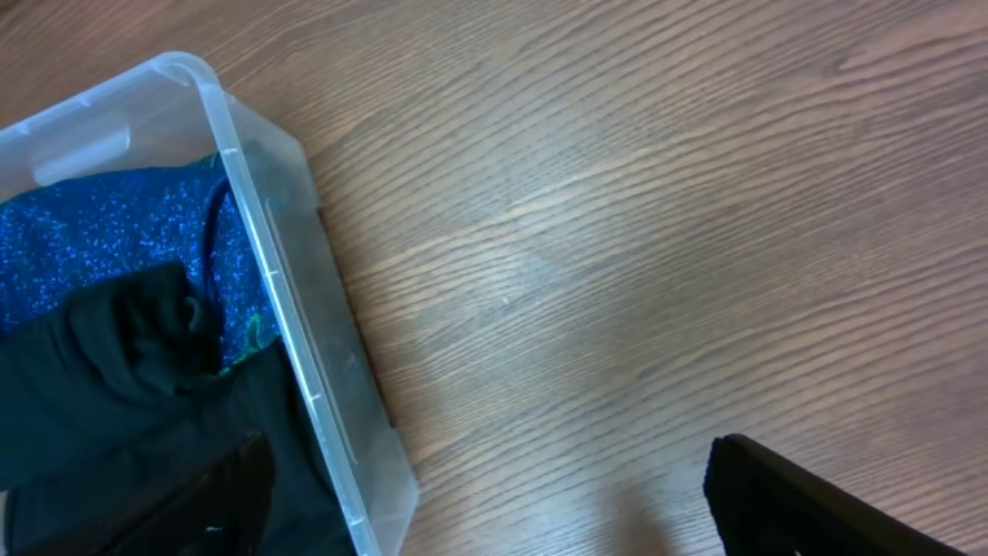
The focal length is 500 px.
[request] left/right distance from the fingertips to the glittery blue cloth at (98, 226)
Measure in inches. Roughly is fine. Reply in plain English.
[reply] The side-to-side move that centers the gripper on the glittery blue cloth at (98, 226) is 11 in to the left.
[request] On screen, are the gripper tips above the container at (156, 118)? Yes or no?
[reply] No.
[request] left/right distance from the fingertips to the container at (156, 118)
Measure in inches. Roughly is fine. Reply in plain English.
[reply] The side-to-side move that centers the gripper on the container at (156, 118) is 10 in to the left.
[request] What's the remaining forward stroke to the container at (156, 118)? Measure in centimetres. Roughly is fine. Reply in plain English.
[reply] The forward offset of the container at (156, 118) from the gripper's fingertips along the gripper's pointing direction is 30 cm.
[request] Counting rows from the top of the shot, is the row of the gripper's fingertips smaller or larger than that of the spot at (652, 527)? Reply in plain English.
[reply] The row number is smaller for the gripper's fingertips.
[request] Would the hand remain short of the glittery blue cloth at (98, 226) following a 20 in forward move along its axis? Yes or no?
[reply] no
